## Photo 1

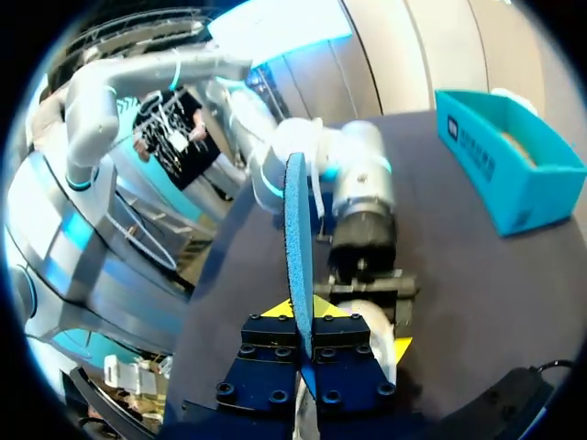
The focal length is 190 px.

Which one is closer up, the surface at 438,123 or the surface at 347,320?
the surface at 347,320
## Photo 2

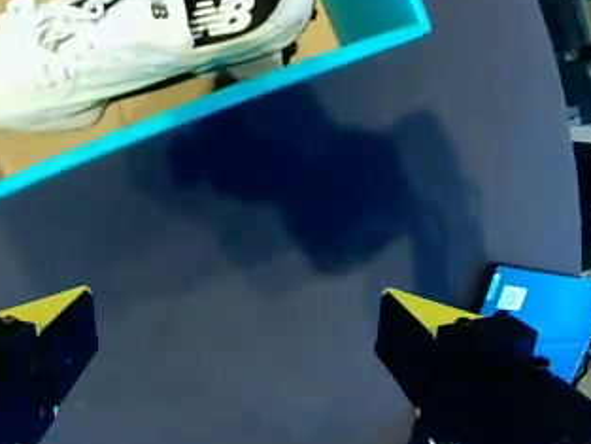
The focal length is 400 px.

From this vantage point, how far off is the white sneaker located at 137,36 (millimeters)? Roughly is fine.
212 millimeters
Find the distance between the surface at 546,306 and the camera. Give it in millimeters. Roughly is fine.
488 millimeters
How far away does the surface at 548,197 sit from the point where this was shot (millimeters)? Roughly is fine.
469 millimeters
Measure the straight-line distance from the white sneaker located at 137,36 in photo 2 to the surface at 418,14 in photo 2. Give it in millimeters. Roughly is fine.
181 millimeters
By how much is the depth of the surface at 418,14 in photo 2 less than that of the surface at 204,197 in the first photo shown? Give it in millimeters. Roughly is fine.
924 millimeters
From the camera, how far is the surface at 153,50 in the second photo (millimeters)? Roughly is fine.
214 millimeters
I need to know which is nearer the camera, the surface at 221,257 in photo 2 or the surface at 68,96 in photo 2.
the surface at 68,96 in photo 2
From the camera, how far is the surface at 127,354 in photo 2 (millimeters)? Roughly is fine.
370 millimeters
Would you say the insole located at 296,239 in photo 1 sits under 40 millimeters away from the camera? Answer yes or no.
no
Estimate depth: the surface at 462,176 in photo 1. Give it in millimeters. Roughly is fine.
309 millimeters
